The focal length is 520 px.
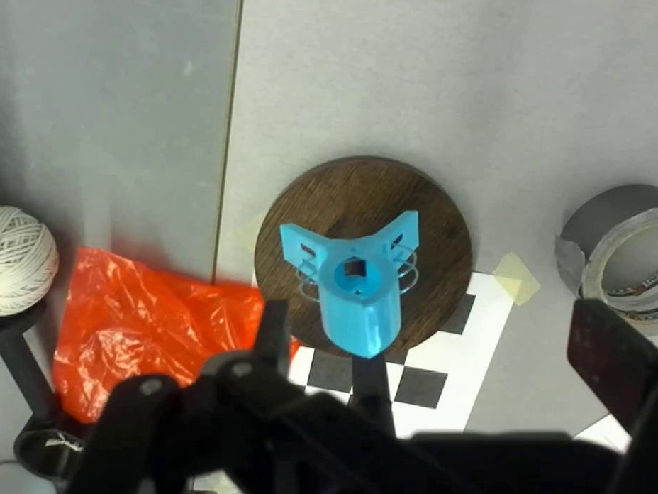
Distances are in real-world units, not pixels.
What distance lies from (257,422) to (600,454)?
0.204 feet

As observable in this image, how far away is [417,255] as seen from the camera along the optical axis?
15.58 inches

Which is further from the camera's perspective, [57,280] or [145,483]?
[57,280]

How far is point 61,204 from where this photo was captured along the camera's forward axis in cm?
39.8

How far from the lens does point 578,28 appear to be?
13.41 inches

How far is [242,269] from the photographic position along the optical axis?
418mm

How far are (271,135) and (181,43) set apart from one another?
0.08m

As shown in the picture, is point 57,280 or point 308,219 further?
point 57,280

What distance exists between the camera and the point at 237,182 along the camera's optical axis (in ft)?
1.27

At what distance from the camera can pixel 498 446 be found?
0.09 metres

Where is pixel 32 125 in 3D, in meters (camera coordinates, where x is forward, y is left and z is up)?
(0.375, 0.213, 0.087)

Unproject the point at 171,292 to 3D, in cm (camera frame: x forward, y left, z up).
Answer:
(40.6, 12.3, -3.5)

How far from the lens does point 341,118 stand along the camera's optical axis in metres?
0.37

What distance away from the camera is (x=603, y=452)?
9.3 centimetres

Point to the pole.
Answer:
[370, 394]

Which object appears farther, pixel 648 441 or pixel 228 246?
pixel 228 246

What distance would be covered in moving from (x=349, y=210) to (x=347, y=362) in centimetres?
14.1

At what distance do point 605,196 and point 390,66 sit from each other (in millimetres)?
182
